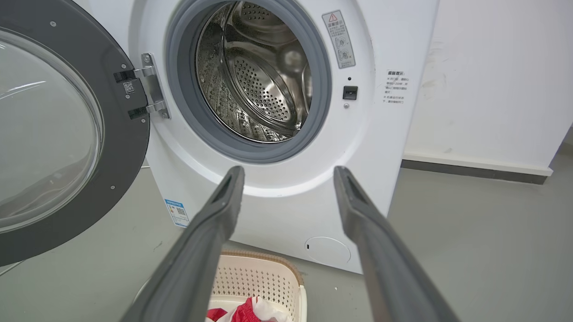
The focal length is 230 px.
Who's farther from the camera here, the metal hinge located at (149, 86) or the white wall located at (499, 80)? The white wall
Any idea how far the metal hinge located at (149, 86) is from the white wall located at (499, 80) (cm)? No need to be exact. 105 centimetres
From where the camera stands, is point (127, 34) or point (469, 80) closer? Point (127, 34)
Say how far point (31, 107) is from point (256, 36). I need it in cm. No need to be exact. 59 centimetres
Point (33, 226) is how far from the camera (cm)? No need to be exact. 37 centimetres
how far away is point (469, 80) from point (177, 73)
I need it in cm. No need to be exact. 92 centimetres
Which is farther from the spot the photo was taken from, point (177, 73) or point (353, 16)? Point (177, 73)
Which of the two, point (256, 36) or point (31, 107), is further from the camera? Point (256, 36)
